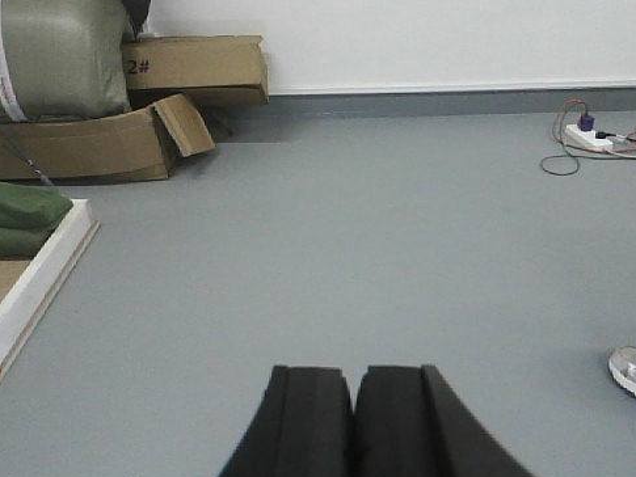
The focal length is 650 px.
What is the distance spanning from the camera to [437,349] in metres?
1.476

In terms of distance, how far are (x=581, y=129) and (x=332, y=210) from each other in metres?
1.089

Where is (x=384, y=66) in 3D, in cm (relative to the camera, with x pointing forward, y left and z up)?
(262.2, -27.1, 70.0)

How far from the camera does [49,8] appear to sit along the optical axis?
6.902 ft

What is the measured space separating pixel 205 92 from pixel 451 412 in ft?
7.873

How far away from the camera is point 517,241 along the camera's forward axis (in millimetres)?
1855

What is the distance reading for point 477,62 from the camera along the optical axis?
2.596 meters

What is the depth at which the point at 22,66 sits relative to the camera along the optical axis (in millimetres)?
2083

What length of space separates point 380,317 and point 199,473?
0.573 meters

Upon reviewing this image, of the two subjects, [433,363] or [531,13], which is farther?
[531,13]

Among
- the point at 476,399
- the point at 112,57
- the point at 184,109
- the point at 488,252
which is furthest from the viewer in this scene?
the point at 184,109

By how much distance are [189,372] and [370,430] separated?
1.407 m

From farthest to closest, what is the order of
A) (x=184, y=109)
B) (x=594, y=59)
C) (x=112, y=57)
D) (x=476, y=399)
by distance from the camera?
(x=594, y=59) > (x=184, y=109) > (x=112, y=57) > (x=476, y=399)

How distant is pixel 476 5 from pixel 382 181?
32.73 inches

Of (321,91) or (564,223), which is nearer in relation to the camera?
(564,223)

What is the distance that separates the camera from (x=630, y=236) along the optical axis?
1.846m

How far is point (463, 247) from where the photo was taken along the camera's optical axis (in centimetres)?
184.2

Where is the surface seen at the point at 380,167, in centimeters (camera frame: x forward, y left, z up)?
(232.0, -22.6, 25.8)

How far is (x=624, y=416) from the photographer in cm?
127.7

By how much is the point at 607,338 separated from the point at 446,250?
1.665 feet

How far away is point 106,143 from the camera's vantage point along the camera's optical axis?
219.1 centimetres

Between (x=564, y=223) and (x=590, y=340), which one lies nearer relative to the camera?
(x=590, y=340)

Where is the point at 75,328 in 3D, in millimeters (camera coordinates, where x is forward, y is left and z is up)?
(1620, 587, -218)
